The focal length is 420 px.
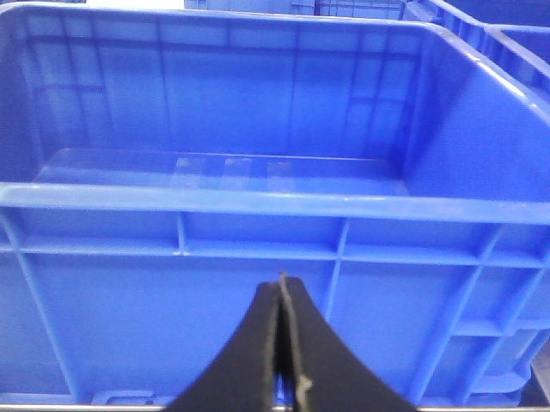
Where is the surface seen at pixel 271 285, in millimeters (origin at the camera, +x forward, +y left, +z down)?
(109, 0, 23)

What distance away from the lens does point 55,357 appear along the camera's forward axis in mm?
227

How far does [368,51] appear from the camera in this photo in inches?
17.48

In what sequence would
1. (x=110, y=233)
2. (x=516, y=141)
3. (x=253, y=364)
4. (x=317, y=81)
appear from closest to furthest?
(x=253, y=364), (x=110, y=233), (x=516, y=141), (x=317, y=81)

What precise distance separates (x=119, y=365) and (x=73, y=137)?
334 mm

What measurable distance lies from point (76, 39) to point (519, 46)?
42.3cm

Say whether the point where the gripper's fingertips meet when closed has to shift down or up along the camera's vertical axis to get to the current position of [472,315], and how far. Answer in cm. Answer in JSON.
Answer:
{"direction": "down", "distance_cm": 2.9}

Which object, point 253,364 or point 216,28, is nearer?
point 253,364

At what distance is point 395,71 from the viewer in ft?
1.50

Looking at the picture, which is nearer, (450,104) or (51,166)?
(450,104)

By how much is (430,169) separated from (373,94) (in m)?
0.11

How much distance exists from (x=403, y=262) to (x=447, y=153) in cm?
22.7

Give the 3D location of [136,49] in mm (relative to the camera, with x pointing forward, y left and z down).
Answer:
(436, 139, -150)

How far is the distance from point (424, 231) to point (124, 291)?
5.56 inches

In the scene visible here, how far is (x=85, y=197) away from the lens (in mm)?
168

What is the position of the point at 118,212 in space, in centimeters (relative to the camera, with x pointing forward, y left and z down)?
(17.3, 6.3, 0.7)

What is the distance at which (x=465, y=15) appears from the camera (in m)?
0.50

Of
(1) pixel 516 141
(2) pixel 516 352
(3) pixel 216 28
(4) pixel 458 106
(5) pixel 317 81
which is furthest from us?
(5) pixel 317 81

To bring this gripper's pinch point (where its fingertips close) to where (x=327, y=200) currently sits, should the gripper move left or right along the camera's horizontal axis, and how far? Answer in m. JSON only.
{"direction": "right", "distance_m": 0.020}

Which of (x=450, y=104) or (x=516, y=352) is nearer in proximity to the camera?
(x=516, y=352)

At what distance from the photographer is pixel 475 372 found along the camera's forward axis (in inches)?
9.49

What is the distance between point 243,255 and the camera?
186 mm

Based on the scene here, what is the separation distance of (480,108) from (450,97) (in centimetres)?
5.5

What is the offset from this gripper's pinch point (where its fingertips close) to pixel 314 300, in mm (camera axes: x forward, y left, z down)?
(93, -18, 20)

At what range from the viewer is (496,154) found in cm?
30.5

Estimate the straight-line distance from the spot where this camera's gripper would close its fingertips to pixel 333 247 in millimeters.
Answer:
77

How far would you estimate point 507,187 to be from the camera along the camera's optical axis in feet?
0.95
